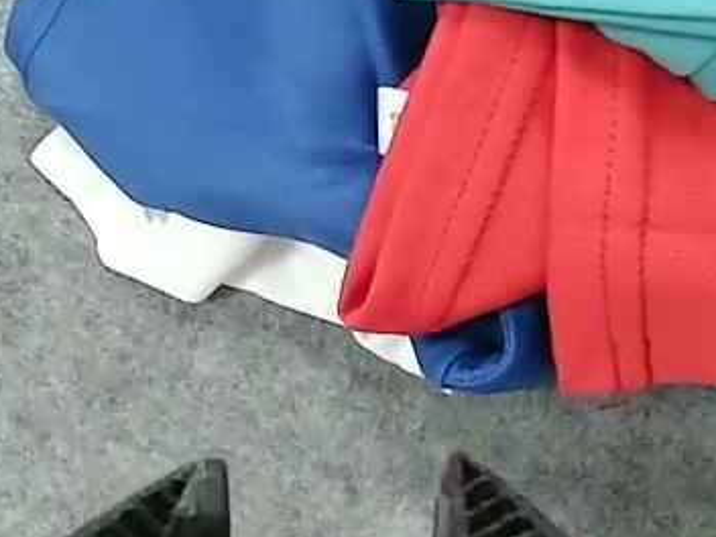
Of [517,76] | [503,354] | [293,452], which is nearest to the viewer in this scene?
[517,76]

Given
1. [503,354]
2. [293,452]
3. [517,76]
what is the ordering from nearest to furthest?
[517,76] < [503,354] < [293,452]

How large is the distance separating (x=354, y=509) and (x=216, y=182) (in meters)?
0.096

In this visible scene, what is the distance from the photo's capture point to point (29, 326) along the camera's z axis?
0.250 metres

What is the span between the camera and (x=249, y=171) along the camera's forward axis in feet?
0.694

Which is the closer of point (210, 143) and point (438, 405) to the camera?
point (210, 143)

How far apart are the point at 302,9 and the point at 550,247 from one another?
0.079 meters

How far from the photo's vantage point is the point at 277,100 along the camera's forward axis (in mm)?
211

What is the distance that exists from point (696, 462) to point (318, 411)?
0.099 meters

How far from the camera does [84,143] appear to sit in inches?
8.98

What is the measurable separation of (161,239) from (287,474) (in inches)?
2.82

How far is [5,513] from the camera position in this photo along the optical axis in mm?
242

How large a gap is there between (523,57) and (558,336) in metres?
0.054

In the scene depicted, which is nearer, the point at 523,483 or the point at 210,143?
the point at 210,143

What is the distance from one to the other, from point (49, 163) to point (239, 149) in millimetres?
69

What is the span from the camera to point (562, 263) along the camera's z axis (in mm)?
179

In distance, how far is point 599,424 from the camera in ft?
0.826

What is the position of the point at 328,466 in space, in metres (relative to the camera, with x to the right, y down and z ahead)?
(-0.008, 0.053, 0.247)

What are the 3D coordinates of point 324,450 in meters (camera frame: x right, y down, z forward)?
(-0.009, 0.049, 0.248)

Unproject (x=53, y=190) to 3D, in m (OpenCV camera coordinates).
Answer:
(-0.086, -0.022, 0.256)

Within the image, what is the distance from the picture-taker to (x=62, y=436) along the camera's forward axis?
246 mm

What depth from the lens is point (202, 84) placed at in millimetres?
218
